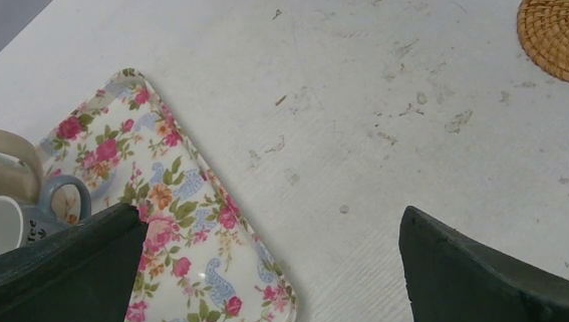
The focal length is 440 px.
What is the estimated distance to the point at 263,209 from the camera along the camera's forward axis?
13.10 inches

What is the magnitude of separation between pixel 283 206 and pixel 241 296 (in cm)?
7.2

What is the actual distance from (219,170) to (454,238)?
0.883ft

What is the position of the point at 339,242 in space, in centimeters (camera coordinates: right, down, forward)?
(3.8, 5.7, 30.3)

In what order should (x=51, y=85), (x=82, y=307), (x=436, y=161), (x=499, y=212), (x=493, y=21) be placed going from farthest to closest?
(x=51, y=85), (x=493, y=21), (x=436, y=161), (x=499, y=212), (x=82, y=307)

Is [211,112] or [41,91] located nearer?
[211,112]

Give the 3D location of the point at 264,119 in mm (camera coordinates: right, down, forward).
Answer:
(-17, -34, 363)

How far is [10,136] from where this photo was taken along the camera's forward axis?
30.0cm

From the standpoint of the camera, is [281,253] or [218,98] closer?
[281,253]

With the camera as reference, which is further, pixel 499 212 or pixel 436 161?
pixel 436 161

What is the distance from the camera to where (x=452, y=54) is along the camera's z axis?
1.068 ft

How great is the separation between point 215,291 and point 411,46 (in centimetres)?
24.0

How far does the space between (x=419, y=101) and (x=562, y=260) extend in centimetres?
13.8

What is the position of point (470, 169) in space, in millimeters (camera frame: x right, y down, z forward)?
(124, 5, 291)

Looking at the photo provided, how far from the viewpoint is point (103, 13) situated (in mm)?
491

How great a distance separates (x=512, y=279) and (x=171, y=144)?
1.101ft

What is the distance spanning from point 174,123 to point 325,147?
5.36 inches

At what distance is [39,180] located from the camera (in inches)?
13.24

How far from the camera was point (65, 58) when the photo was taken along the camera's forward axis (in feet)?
1.595

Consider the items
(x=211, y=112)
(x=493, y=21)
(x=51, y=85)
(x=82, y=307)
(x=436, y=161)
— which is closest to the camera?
(x=82, y=307)

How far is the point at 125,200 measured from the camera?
0.379m

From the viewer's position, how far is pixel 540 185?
0.892ft

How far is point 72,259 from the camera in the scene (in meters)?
0.100
